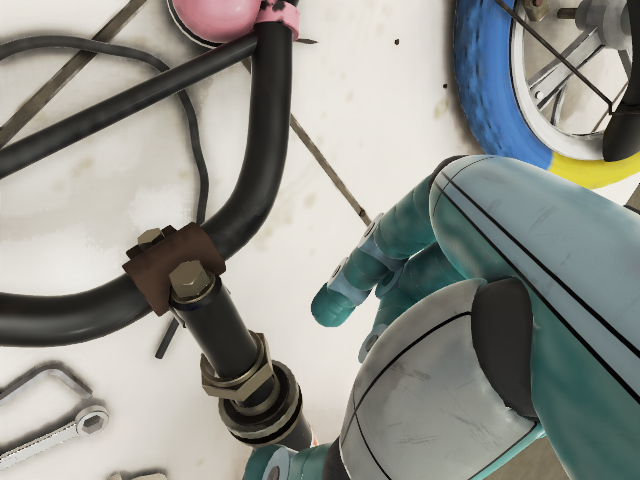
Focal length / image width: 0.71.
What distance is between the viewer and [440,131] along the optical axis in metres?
0.368

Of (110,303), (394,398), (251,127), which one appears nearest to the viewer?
(394,398)

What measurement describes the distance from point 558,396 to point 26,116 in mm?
225

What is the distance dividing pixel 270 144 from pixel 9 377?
0.576ft

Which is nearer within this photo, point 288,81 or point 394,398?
point 394,398

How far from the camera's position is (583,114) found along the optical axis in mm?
501

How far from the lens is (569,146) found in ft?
1.255

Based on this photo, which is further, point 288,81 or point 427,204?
point 288,81

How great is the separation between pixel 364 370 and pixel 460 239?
0.126 feet

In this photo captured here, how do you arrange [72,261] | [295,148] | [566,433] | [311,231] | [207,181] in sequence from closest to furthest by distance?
1. [566,433]
2. [72,261]
3. [207,181]
4. [295,148]
5. [311,231]

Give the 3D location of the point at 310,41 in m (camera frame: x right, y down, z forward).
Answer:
(-0.006, -0.117, 0.270)

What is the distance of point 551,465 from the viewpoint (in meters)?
0.848

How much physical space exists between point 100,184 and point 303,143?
122 millimetres

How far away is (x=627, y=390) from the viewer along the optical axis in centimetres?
5.9

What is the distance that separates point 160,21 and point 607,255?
219 millimetres

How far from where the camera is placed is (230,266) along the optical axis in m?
0.288

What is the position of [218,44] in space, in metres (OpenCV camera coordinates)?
(-0.048, -0.092, 0.216)

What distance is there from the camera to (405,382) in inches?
3.55

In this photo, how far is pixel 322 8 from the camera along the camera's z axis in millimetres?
270

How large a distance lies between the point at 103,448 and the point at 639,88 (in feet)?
1.352

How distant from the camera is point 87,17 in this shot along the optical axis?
7.96 inches

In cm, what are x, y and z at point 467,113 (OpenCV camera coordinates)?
(11.4, -9.8, 35.5)
